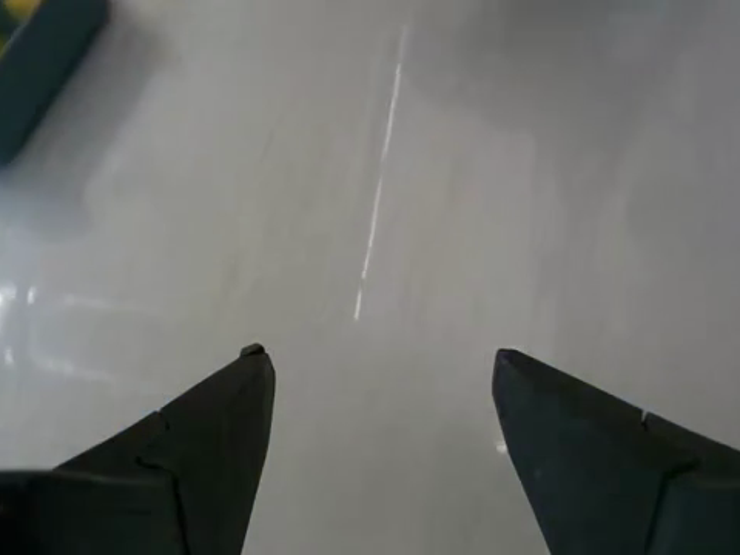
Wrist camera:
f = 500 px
Question: Please report the distance between the lens and the point at 509,278.
1: 16.5 centimetres
2: 25.3 centimetres
Answer: 2: 25.3 centimetres

Question: How far from the camera would you say the point at 666,96 is?
1: 27.2 centimetres
2: 12.3 centimetres
3: 5.6 centimetres
4: 59.7 centimetres
Answer: 1: 27.2 centimetres

Question: Which is nearer in depth, the point at 538,242 or the point at 537,457?
1: the point at 538,242
2: the point at 537,457
Answer: 2: the point at 537,457

Question: I need to know if the point at 455,421 is closer than 15 centimetres to the camera.
1: Yes
2: No
Answer: 2: No

Question: what depth is the point at 728,267 at
1: 24.1 centimetres
2: 13.8 centimetres
Answer: 1: 24.1 centimetres

Question: If I'm looking through this camera, how far away is the point at 663,90?
1: 27.3 centimetres
2: 12.9 centimetres
Answer: 1: 27.3 centimetres

Question: Distance from the point at 663,90 to the point at 666,96 (centimeters)?
Answer: 0.4 centimetres

